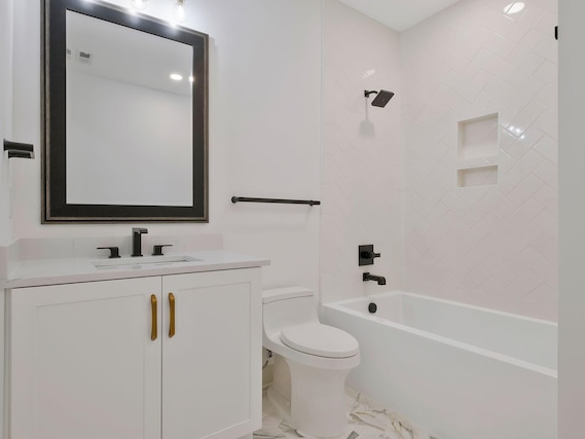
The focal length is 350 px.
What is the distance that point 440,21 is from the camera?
2613 millimetres

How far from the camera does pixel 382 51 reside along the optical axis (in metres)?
2.80

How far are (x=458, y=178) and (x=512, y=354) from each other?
120 centimetres

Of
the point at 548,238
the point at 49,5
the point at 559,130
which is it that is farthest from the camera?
the point at 548,238

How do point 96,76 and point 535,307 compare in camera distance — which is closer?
point 96,76

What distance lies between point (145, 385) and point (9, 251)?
0.66 metres

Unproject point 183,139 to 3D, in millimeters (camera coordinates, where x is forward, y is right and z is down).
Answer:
(1870, -590, -434)

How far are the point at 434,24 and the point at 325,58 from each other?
0.95 metres

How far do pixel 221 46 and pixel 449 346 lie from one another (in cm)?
202

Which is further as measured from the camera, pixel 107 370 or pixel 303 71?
pixel 303 71

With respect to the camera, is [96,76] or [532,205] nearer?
[96,76]

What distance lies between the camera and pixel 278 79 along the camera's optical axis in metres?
2.21

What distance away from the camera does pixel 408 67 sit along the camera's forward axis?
2848 mm

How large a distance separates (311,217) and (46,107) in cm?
155

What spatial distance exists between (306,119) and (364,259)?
1109 mm

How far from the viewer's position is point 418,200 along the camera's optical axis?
2.77 metres

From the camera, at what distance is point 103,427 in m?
1.22

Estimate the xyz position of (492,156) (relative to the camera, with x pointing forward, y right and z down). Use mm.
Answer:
(2305, 1331, -417)

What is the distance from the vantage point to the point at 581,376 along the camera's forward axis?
2.03 feet

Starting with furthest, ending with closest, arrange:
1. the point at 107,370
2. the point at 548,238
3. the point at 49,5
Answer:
the point at 548,238 → the point at 49,5 → the point at 107,370

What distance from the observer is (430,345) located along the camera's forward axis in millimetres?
1775

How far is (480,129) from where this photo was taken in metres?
2.42

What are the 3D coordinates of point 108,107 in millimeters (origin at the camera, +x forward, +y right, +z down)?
(1670, -890, -542)
